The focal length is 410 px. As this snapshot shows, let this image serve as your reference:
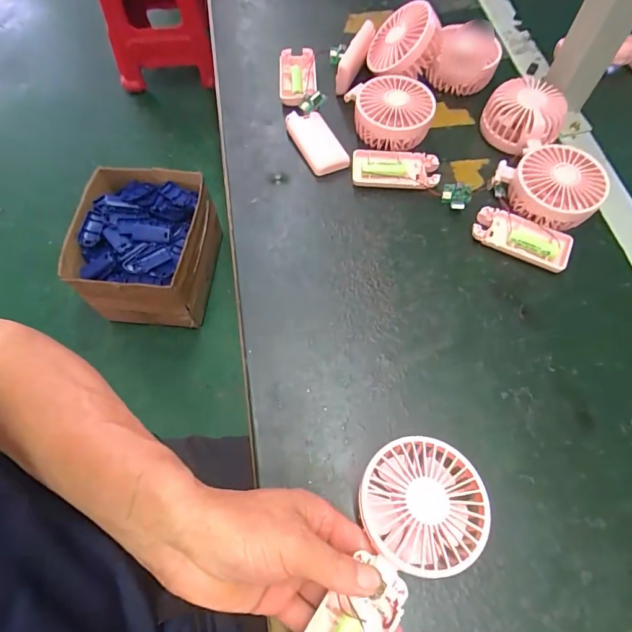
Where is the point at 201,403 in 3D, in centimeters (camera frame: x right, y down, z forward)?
(-30.8, 23.3, 109.6)

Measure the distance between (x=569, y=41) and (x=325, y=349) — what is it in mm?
439

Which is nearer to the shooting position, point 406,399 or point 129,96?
point 406,399

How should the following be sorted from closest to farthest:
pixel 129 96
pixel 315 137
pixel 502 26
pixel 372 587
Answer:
pixel 372 587
pixel 315 137
pixel 502 26
pixel 129 96

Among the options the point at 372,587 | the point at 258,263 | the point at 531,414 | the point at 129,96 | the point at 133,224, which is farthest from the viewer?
the point at 129,96

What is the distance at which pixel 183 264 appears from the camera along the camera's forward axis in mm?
1003

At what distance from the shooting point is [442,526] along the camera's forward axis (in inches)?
10.69

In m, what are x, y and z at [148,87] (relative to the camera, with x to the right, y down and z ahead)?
(-0.617, -0.841, 1.508)

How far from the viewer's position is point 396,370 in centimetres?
36.7

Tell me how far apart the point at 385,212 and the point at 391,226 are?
17 millimetres

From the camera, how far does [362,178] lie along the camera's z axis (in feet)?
1.479

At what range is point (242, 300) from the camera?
39.5 cm

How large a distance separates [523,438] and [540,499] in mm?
47

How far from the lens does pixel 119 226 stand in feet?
3.338

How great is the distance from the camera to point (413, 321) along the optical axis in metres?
0.388

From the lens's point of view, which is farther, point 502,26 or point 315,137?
point 502,26

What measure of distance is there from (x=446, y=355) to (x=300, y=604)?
0.225 metres

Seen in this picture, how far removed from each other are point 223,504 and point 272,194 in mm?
313

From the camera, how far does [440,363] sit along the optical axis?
0.370 metres

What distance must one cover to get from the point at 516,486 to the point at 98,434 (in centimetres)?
31.6

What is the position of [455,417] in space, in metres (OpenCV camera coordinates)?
(0.119, 0.087, 0.350)

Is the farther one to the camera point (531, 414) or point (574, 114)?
point (574, 114)

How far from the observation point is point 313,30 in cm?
79.4
